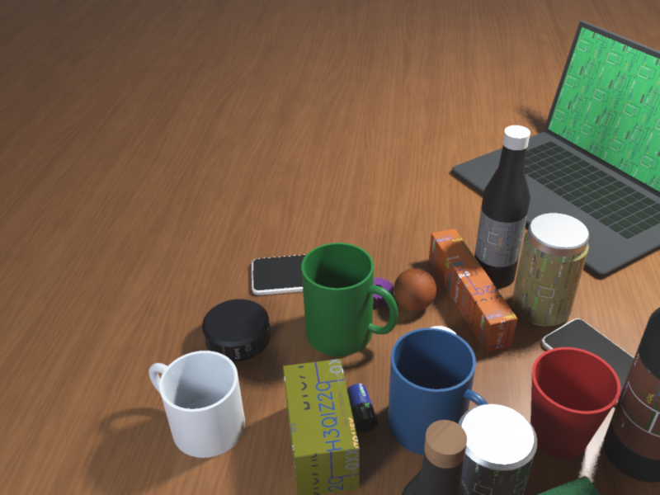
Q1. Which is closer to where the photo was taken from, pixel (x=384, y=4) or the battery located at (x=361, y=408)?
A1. The battery located at (x=361, y=408).

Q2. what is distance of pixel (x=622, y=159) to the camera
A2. 44.9 in.

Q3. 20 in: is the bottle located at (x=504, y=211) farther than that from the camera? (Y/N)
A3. Y.

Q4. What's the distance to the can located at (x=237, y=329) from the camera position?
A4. 34.0 in.

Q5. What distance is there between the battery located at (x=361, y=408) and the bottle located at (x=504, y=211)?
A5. 12.3 in.

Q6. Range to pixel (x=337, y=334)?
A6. 33.3 in.

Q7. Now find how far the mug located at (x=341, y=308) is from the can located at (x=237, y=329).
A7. 5.5 in.

